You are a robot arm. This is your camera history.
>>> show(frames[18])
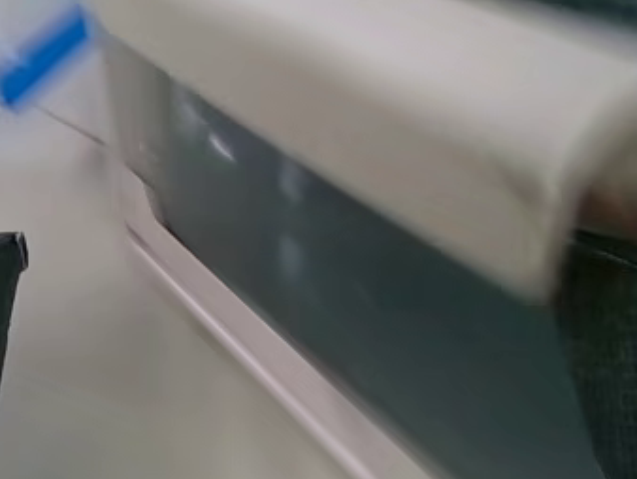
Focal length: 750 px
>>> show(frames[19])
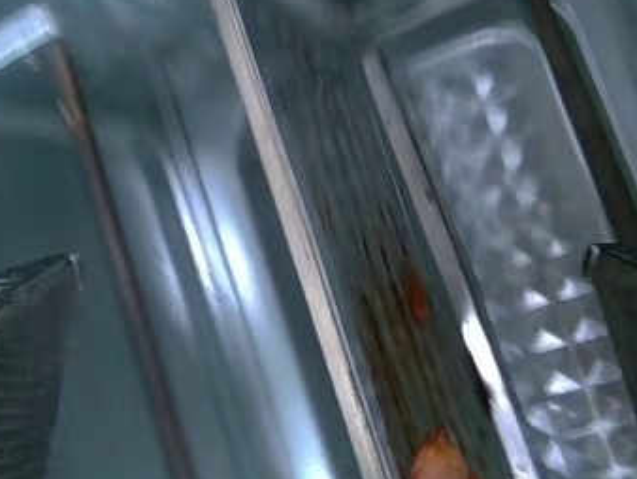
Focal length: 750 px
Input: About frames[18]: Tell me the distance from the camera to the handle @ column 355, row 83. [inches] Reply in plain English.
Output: 3.7 inches from the camera.
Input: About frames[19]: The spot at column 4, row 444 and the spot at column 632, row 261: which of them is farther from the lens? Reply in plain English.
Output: The spot at column 632, row 261 sits farther back.
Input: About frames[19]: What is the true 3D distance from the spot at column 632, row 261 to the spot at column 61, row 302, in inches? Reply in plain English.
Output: approx 2.8 inches
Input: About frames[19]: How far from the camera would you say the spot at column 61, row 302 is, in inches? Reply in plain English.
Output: Depth: 3.4 inches.
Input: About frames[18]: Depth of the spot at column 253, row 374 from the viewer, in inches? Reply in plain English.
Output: Estimated at 9.5 inches.
